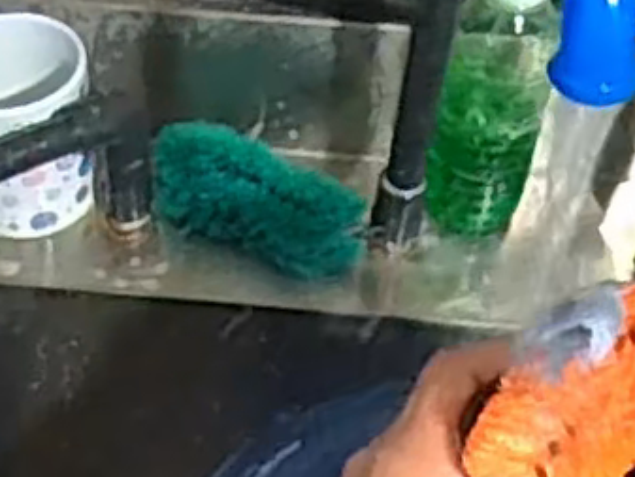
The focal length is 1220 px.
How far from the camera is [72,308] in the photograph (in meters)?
0.693

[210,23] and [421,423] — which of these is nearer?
[421,423]

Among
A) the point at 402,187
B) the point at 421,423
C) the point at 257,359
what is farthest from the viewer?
the point at 257,359

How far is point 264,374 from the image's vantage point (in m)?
0.721

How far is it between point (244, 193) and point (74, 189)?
0.096m

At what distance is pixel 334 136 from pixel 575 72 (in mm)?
431

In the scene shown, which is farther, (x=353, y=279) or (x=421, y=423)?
(x=353, y=279)

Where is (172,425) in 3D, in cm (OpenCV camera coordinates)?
(-8.9, 11.4, 75.0)

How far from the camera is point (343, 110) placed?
27.71 inches

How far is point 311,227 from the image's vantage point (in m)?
0.672

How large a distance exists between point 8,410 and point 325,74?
29.6cm

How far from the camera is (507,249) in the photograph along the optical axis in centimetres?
70.6

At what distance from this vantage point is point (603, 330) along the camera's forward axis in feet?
1.056

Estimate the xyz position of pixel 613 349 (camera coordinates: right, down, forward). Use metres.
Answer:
(0.076, 0.029, 0.321)

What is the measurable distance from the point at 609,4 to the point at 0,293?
47.0 cm

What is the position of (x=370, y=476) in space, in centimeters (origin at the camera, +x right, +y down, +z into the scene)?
(1.6, 7.2, 37.2)

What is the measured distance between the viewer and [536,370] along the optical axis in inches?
13.08

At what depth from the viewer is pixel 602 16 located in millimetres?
287

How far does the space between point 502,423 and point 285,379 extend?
15.17 inches

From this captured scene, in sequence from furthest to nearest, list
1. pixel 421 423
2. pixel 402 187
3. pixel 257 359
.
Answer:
1. pixel 257 359
2. pixel 402 187
3. pixel 421 423

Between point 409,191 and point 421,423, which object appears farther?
point 409,191

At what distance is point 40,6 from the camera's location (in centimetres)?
66.3

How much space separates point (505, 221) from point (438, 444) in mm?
347
